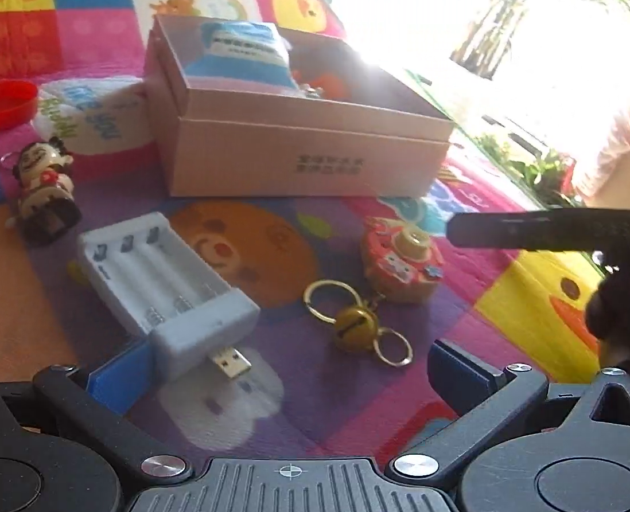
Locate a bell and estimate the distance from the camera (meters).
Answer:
(354,325), 0.191 meters

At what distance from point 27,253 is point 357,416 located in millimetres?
172

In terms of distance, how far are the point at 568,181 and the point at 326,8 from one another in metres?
1.29

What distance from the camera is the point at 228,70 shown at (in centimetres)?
28.1

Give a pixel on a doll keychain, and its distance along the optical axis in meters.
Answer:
(43, 191), 0.172 meters

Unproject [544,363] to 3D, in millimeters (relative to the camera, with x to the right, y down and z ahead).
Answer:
(139, 66, 228)

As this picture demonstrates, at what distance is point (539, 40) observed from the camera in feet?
5.29

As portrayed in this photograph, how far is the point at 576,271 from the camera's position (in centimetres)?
33.1

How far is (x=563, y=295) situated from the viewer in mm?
291

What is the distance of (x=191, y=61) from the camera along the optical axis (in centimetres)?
28.3

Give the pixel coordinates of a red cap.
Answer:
(0,105)

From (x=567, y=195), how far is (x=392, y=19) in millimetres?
1553

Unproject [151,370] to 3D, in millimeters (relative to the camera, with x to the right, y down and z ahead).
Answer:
(-52, 37, 129)

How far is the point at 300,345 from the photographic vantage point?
19.2cm

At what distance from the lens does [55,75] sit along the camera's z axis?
0.33 metres

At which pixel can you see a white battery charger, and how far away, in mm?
[167, 289], 166 mm

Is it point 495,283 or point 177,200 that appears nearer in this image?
point 177,200

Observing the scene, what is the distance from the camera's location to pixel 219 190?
0.822 feet

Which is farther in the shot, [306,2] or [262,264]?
[306,2]

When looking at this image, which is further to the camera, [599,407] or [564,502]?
[599,407]

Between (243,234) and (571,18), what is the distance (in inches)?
79.67
